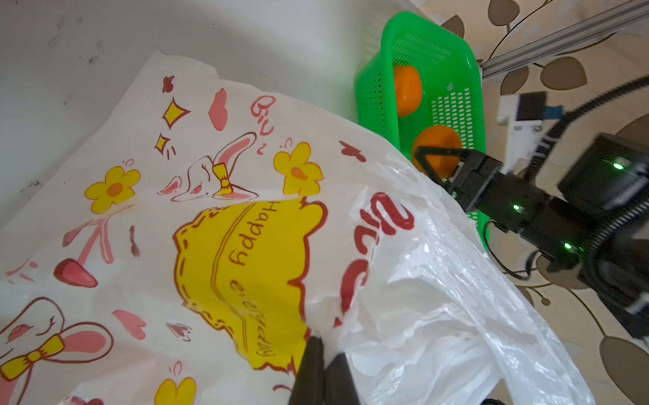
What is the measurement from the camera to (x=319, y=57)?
374 millimetres

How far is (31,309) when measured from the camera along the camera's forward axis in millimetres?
170

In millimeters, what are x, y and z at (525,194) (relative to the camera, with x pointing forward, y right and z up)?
(298, 235, 9)

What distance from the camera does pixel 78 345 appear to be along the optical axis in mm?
169

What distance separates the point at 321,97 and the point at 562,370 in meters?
0.360

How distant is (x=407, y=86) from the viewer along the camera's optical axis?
408 millimetres

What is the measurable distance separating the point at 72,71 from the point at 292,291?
10.57 inches

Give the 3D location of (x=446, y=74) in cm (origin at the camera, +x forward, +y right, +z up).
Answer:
(47.2, 22.5, 22.2)

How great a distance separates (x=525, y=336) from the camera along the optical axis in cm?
14.8

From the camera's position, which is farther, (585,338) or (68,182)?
(585,338)

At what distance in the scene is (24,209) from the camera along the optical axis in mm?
197

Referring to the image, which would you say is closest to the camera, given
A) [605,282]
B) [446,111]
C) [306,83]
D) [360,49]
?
[605,282]

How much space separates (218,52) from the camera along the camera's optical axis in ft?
0.950

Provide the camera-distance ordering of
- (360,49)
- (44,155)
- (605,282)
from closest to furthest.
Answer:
(44,155) < (605,282) < (360,49)

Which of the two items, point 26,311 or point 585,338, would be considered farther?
point 585,338

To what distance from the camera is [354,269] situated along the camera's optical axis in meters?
0.106

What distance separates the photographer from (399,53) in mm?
416

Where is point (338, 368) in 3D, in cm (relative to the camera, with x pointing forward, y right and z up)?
(7.5, 0.4, -4.6)

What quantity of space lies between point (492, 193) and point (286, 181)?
0.284m

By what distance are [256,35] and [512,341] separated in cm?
37.2

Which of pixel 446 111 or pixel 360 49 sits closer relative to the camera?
pixel 360 49

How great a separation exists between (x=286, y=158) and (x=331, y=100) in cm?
25.9

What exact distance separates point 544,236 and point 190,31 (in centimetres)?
44.1
